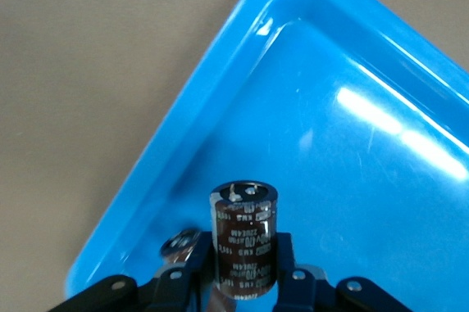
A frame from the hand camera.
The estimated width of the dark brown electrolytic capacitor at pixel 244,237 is 2.8 centimetres.
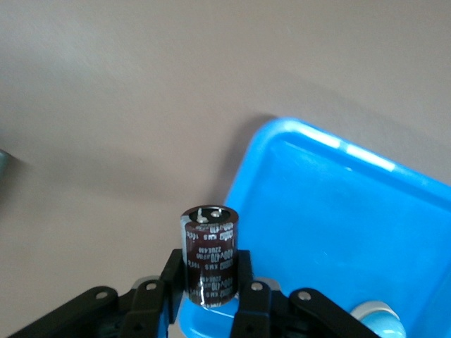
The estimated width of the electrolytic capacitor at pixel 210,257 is 2.8 centimetres.
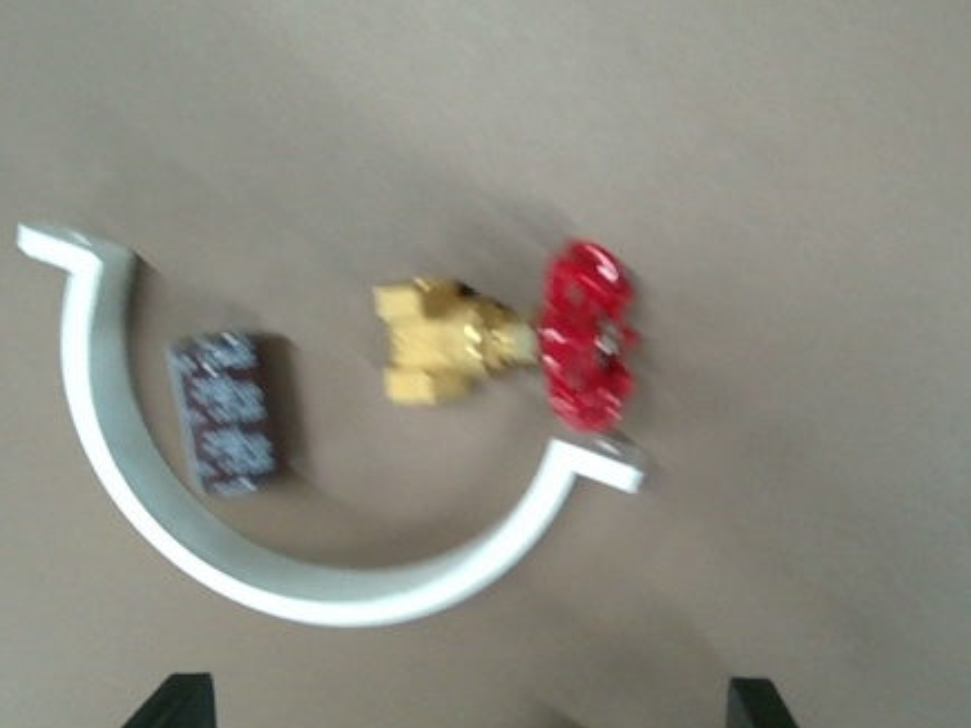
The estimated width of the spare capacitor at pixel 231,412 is 2.6 centimetres.
